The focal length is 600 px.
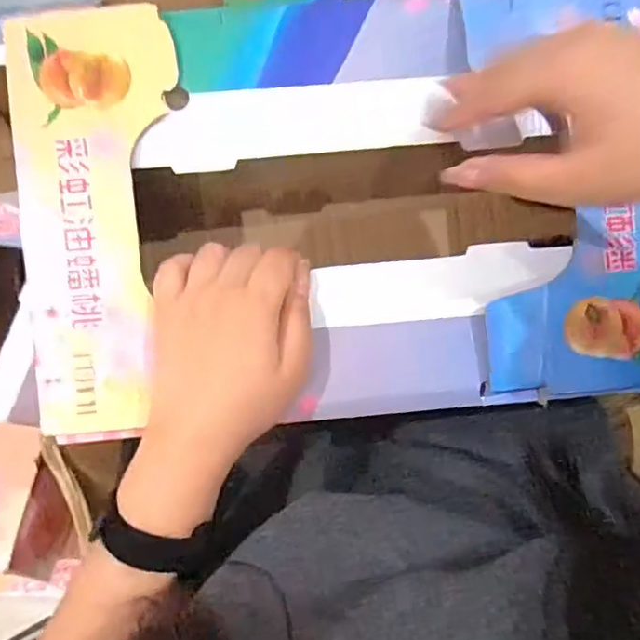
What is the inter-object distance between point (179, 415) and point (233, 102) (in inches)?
7.47

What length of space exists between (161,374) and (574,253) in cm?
25.3

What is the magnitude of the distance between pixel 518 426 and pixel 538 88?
0.222 meters

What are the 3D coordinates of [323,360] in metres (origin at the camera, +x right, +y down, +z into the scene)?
(0.002, 0.025, 0.363)

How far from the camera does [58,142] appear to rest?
1.160 feet

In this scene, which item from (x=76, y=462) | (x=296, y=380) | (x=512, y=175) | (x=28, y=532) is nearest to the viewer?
(x=512, y=175)

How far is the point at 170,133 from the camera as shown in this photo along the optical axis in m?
0.360

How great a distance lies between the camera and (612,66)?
252mm

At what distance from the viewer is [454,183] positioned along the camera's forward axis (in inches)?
12.45

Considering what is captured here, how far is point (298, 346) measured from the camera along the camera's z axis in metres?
0.339

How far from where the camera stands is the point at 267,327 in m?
0.328

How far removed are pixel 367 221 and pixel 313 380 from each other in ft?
0.477

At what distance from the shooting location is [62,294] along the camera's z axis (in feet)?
1.162

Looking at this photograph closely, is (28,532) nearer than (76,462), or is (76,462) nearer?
(76,462)

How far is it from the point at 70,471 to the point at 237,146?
0.936ft

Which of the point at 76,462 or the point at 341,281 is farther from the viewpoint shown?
the point at 76,462

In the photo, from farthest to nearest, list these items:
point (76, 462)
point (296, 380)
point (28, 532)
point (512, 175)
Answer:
1. point (28, 532)
2. point (76, 462)
3. point (296, 380)
4. point (512, 175)

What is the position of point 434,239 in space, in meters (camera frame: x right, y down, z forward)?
(0.086, -0.060, 0.449)

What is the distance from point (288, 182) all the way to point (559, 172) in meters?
0.220

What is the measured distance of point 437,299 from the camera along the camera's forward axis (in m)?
0.367

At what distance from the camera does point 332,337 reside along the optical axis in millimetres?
364

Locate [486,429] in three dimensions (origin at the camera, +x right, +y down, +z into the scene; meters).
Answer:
(0.115, 0.076, 0.409)
